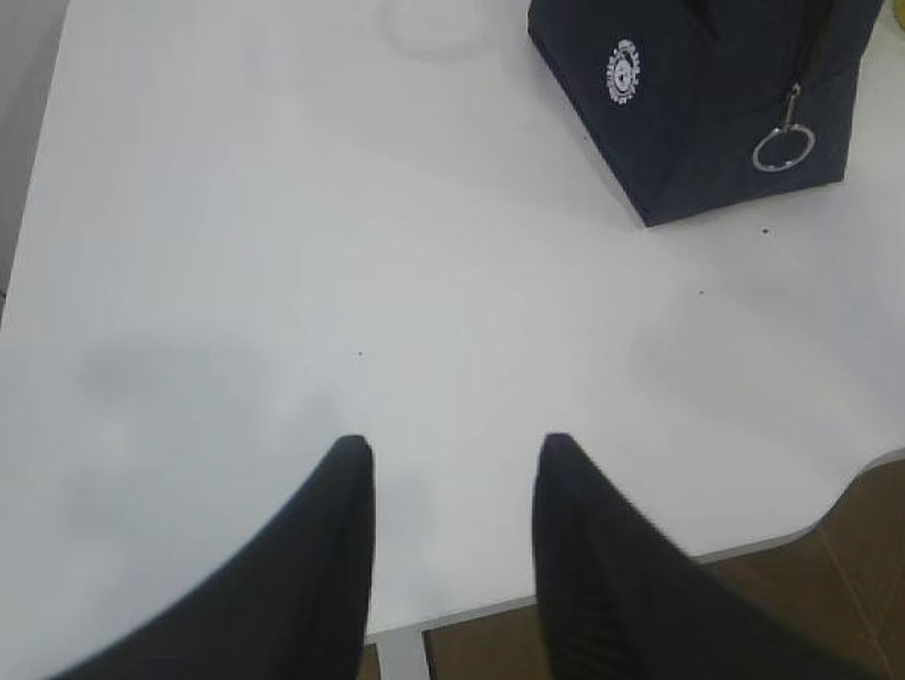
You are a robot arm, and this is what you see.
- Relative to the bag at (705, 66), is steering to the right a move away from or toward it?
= toward
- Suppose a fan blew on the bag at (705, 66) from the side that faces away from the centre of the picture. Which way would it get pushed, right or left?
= left
